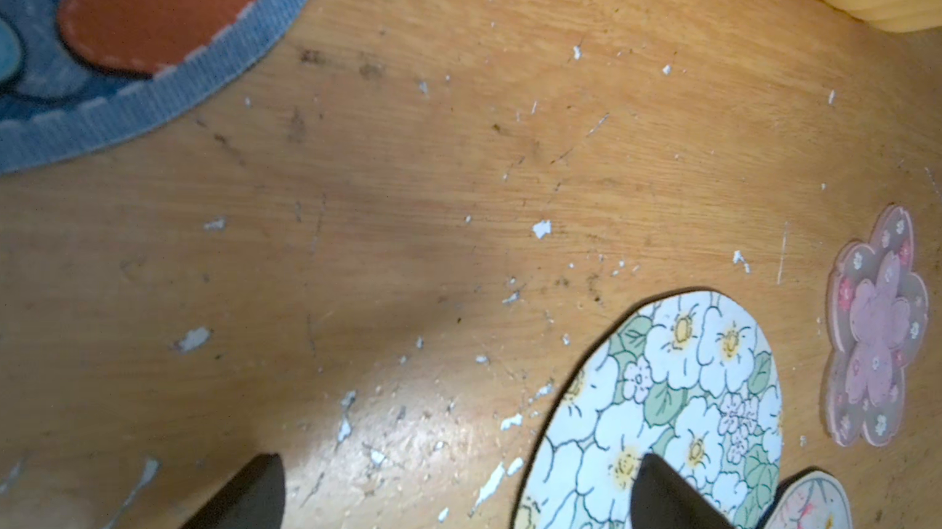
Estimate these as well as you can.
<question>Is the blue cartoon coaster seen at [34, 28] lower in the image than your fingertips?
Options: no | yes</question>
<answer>no</answer>
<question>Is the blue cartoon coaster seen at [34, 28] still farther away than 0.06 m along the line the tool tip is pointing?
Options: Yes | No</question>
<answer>No</answer>
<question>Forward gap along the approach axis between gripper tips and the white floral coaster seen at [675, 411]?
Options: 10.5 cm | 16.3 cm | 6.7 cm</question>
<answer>6.7 cm</answer>
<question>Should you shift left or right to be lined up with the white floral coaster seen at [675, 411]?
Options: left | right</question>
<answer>right</answer>
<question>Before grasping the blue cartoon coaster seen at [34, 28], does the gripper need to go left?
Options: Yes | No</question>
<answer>Yes</answer>
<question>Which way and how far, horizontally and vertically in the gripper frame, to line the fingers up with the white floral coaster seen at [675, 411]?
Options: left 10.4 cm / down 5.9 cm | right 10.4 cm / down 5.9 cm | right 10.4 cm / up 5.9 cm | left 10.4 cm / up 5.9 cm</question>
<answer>right 10.4 cm / down 5.9 cm</answer>
